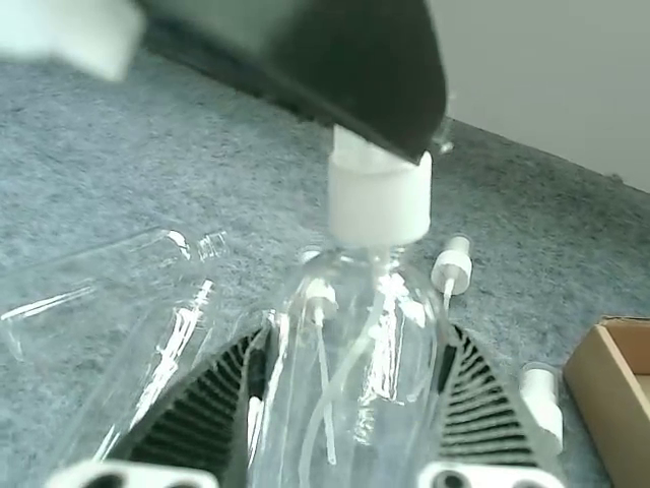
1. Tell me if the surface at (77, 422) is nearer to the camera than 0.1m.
no
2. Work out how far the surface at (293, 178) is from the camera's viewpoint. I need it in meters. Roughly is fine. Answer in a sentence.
Along the camera's viewing axis, the surface at (293, 178) is 0.35m out.
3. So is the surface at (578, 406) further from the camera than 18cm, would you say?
yes
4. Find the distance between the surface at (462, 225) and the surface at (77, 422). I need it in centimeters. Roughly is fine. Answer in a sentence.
The distance of the surface at (462, 225) from the surface at (77, 422) is about 26cm.
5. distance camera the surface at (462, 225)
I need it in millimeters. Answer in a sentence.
The distance from the camera to the surface at (462, 225) is 333mm.
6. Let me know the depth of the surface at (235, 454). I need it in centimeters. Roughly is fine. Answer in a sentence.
Along the camera's viewing axis, the surface at (235, 454) is 8cm out.
